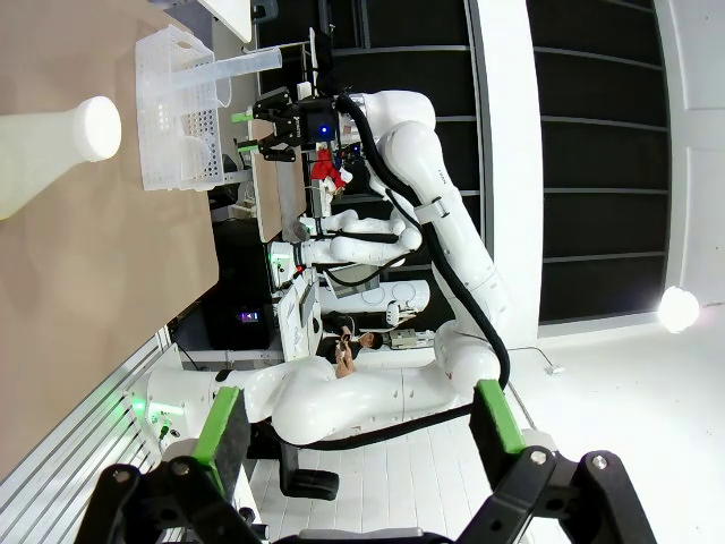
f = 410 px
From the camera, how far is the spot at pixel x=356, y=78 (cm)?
I'd say 417.7 centimetres.

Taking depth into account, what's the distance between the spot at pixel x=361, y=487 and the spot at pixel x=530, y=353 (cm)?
I'd say 270.3 centimetres.

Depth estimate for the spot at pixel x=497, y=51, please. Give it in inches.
Somewhere near 148.4 inches.

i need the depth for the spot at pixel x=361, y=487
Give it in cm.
Maybe 254.4 centimetres.

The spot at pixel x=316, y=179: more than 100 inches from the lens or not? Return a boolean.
True

